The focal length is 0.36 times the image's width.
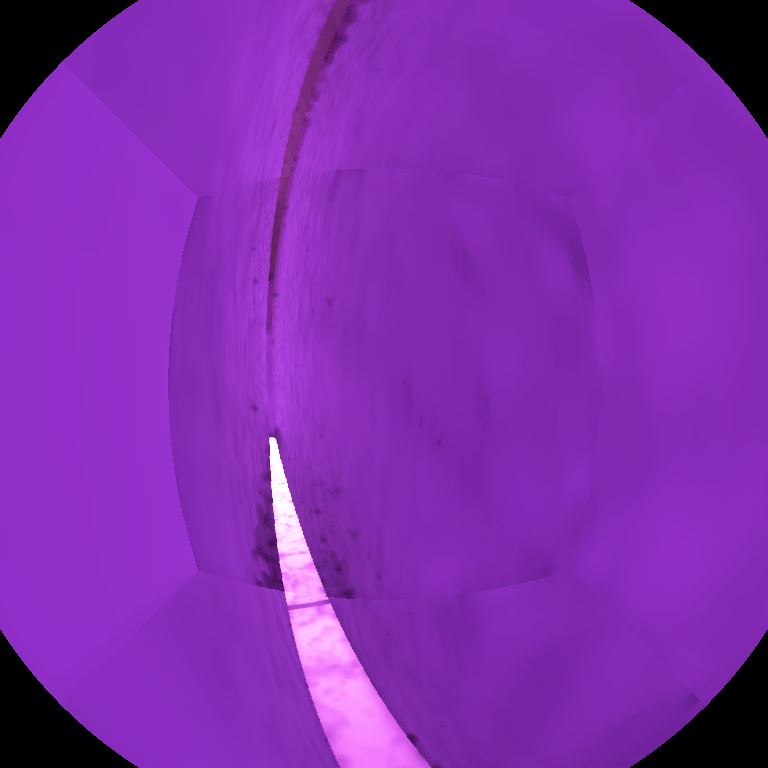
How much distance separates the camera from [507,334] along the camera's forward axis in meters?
0.079

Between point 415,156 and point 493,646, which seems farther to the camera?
point 415,156

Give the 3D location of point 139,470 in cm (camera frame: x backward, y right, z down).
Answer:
(-4.1, -5.3, 1.9)

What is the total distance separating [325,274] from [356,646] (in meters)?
0.566

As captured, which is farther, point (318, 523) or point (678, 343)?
point (318, 523)

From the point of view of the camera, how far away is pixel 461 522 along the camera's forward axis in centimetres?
10.0

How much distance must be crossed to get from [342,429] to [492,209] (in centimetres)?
22.2

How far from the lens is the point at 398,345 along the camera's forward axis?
5.77 inches

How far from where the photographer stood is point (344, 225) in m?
0.240

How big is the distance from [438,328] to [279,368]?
1.510 m

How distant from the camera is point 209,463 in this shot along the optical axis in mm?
108

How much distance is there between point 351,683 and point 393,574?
36.3 cm

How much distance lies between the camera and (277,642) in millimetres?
157

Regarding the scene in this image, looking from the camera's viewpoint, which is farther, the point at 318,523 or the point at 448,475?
the point at 318,523

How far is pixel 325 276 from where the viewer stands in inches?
12.40

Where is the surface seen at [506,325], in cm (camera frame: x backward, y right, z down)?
(-7.9, 3.8, -1.8)

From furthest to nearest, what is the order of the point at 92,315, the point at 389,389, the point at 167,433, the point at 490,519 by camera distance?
the point at 389,389 > the point at 490,519 > the point at 167,433 > the point at 92,315

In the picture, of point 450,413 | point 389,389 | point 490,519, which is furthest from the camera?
point 389,389

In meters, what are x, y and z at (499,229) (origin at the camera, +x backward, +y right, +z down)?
(-0.076, 0.038, -0.051)

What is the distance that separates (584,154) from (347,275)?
21.1 centimetres

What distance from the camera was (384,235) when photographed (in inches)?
6.18

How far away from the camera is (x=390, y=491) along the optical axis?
0.162 metres

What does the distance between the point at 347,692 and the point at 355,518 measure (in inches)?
14.01
